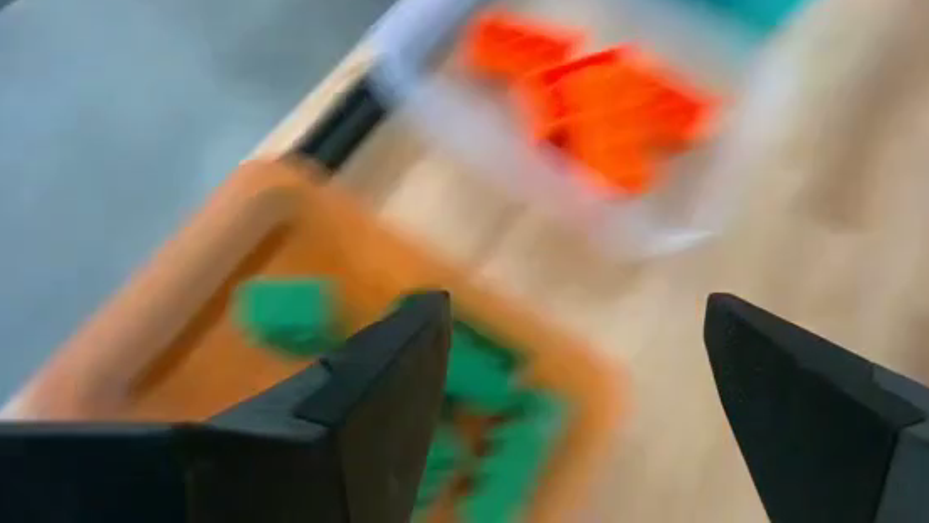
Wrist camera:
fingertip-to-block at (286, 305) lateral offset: Left 10.4 centimetres.
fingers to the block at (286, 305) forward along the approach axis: 8.3 centimetres.
